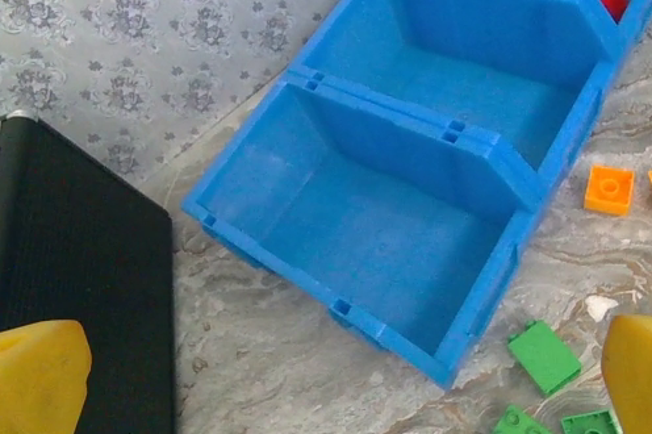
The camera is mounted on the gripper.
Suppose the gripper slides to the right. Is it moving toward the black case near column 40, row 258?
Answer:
No.
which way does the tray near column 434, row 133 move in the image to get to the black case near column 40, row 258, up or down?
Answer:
down
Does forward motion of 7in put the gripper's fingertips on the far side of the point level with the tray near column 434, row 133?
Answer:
No.
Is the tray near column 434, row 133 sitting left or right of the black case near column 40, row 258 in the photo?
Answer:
right
